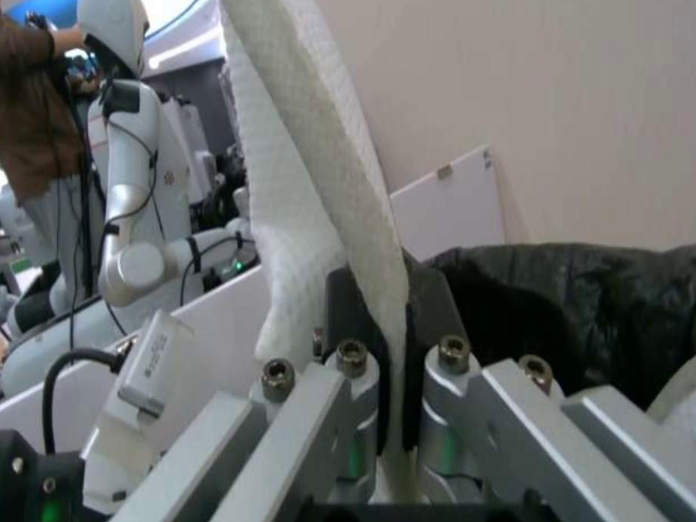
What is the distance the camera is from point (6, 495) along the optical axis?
13.7cm

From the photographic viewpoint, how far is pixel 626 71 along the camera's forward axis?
64.8 centimetres

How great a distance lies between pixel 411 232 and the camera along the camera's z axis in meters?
0.79

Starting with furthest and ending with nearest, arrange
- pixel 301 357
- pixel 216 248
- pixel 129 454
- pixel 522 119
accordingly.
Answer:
pixel 216 248
pixel 522 119
pixel 129 454
pixel 301 357

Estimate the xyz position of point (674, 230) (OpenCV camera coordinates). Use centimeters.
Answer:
(58.4, -4.1, 66.0)

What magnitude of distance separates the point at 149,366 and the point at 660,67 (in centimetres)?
80.0

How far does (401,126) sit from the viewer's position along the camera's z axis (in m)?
1.16

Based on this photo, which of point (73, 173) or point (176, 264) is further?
point (73, 173)

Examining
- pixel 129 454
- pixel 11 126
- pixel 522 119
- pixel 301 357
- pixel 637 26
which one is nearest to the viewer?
pixel 301 357

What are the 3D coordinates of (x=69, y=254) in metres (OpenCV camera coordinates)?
(-1.064, -0.019, 1.393)

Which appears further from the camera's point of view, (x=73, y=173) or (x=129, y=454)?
(x=73, y=173)

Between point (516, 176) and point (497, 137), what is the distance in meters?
0.08

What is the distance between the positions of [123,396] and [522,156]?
0.88m

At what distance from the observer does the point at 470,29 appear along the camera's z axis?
866 millimetres

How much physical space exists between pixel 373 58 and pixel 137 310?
86.5 cm

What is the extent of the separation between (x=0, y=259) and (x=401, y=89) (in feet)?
6.71

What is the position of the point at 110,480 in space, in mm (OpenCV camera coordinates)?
(-107, 75, 165)

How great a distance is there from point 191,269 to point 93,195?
75.4 cm

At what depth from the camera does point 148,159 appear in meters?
0.88

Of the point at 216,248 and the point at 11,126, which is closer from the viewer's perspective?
the point at 216,248

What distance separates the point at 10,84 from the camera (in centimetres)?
125.0

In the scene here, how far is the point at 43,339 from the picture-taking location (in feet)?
2.82

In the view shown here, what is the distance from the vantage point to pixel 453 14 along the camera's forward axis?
890 mm
